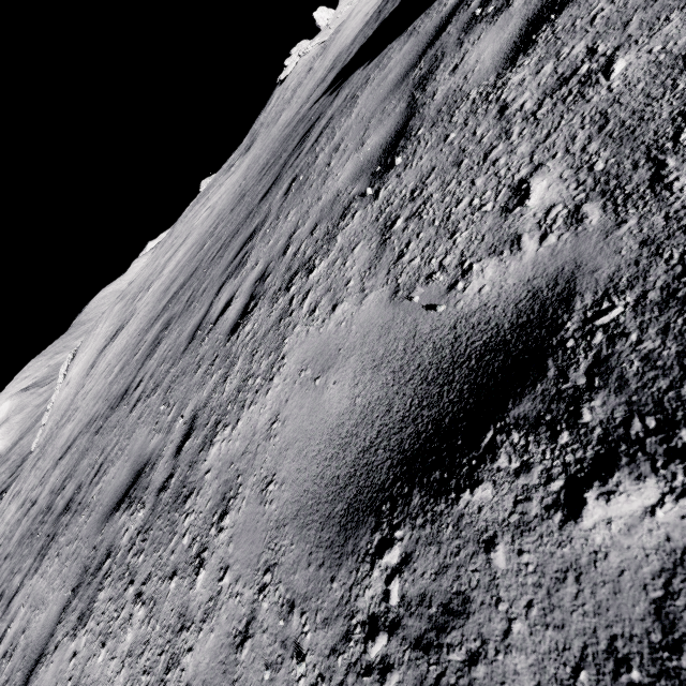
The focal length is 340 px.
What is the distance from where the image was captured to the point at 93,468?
604 centimetres

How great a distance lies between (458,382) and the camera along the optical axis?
1170mm

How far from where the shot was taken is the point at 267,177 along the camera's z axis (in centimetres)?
989

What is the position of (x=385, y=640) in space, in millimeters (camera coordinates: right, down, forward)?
(115, 810, 934)

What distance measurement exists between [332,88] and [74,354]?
3927 cm

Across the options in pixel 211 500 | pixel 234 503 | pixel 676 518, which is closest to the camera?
pixel 676 518

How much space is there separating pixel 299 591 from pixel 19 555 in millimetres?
10610

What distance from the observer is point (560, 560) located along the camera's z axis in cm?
74

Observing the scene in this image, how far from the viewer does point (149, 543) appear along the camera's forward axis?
2.56m

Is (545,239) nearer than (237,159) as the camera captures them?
Yes

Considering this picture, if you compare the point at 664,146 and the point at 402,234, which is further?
the point at 402,234

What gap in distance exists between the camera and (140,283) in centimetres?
2661

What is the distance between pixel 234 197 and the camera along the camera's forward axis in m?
15.3

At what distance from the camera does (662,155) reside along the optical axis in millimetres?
1014

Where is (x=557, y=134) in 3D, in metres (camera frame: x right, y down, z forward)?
(0.88, -0.85, 1.40)

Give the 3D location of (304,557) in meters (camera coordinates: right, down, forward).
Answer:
(-0.14, 0.82, 1.31)

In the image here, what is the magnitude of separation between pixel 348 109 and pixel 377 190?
10.7ft

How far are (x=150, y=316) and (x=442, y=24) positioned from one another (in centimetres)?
1333

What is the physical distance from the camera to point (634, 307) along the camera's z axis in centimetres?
87

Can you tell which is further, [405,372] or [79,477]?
[79,477]

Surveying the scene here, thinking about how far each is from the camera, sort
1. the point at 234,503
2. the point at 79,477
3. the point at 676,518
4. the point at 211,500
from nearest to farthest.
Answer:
the point at 676,518 < the point at 234,503 < the point at 211,500 < the point at 79,477

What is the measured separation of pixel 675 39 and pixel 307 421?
2.05m

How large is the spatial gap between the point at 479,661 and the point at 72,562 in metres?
5.27
